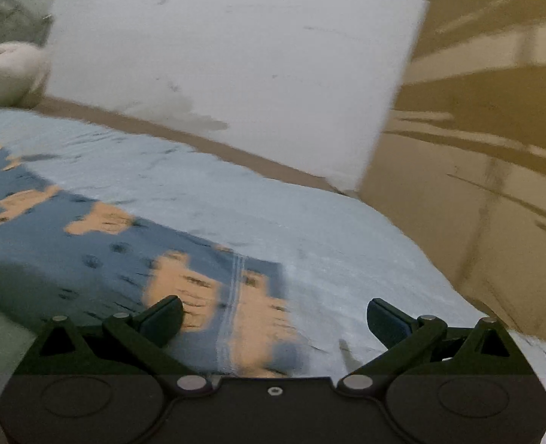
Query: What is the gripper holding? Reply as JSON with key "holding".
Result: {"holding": null}
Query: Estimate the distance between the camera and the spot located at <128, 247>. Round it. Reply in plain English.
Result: The spot located at <128, 247> has a depth from the camera of 19 cm.
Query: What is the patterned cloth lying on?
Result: A pale, light blue-grey surface.
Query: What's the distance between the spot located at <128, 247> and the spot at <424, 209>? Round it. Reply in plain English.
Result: Measured point to point, the spot located at <128, 247> and the spot at <424, 209> are 82 cm apart.
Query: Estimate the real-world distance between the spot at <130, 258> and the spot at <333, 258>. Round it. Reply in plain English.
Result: The vector from the spot at <130, 258> to the spot at <333, 258> has a length of 23 cm.
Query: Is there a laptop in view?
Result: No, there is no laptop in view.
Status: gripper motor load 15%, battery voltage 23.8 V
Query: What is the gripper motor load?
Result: 15%
